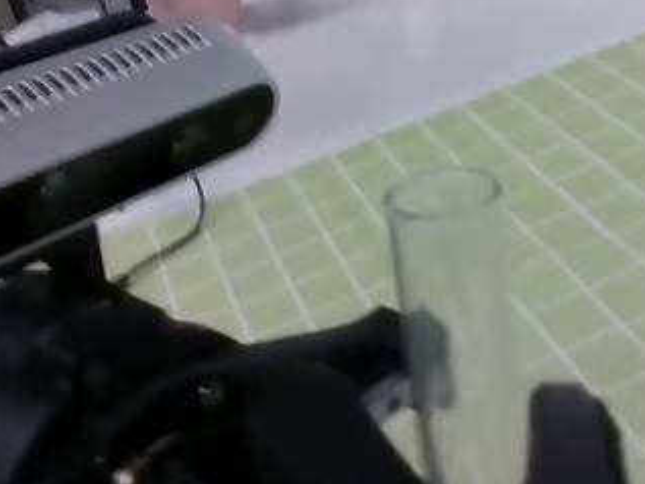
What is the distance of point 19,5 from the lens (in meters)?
1.140

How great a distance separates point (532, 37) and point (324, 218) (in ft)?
1.065

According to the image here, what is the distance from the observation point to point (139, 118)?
25.2 cm

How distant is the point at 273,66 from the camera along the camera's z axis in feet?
4.071

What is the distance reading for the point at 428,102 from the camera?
105.2 cm

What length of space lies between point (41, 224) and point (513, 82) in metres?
0.831

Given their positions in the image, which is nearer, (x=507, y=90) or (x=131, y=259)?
(x=131, y=259)

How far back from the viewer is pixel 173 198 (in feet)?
3.328

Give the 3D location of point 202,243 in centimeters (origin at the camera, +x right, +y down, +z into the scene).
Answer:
(-8.9, 0.1, 93.0)

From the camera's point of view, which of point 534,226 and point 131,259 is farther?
point 131,259

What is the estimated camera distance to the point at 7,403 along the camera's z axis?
0.253 meters

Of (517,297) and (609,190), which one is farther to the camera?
(609,190)

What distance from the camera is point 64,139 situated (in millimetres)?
243

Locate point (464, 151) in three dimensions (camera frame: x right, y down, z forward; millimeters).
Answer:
(109, -70, 944)

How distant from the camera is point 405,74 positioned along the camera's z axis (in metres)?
1.124

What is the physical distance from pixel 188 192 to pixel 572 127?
31.7 cm

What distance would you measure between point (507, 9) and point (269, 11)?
12.54 inches

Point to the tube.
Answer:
(454, 324)
